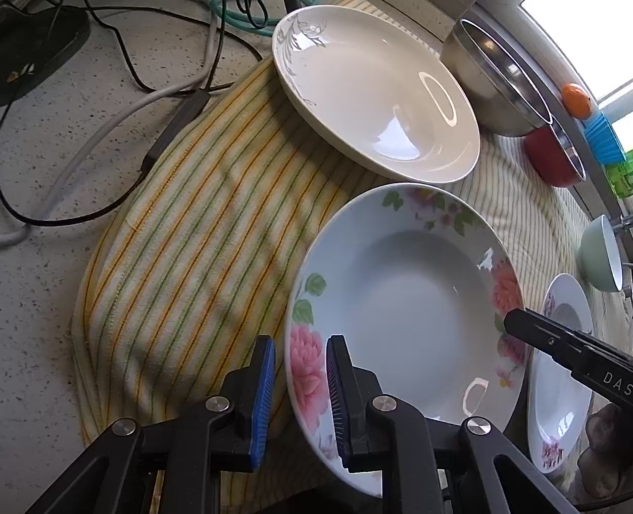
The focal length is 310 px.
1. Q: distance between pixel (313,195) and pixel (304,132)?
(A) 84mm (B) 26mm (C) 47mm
C
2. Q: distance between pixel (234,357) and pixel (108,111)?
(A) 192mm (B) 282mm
A
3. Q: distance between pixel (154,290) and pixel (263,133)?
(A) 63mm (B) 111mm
B
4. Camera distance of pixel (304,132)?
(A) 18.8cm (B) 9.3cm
A
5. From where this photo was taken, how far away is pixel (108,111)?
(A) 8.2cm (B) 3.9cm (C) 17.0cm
C
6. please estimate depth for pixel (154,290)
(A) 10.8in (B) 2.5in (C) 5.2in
C
